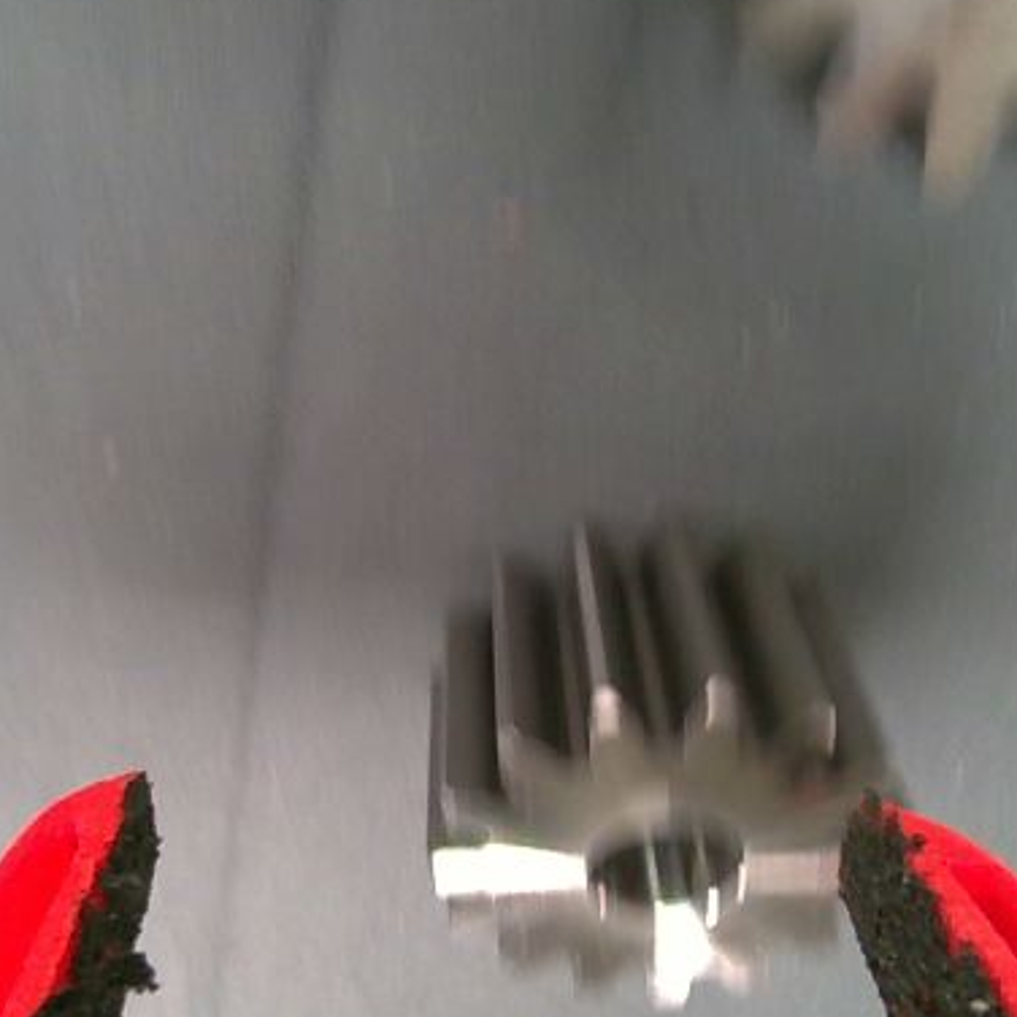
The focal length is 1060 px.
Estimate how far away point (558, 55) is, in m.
0.093
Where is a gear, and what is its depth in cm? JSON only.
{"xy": [658, 747], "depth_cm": 10.4}
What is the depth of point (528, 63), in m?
0.094
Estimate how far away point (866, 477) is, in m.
0.118
